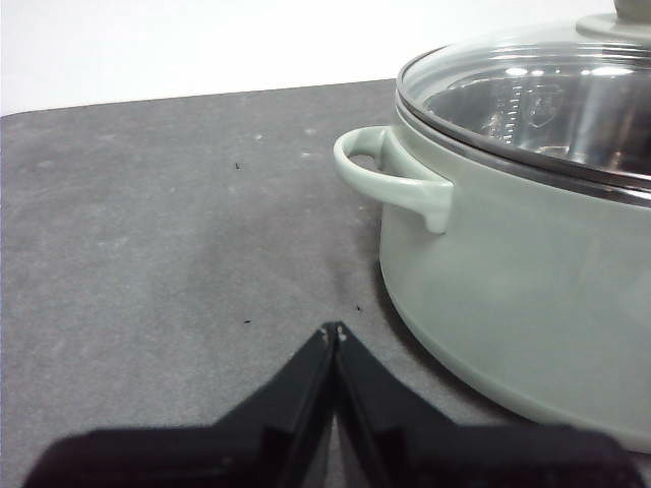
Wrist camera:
(1) distance from camera to the surface at (333, 40)?
Solution: Maybe 71.2 centimetres.
(2) Range to the surface at (175, 317)?
Solution: About 30.3 centimetres from the camera.
(3) camera to the surface at (54, 386) distance pls
Solution: Roughly 26.0 centimetres from the viewpoint.
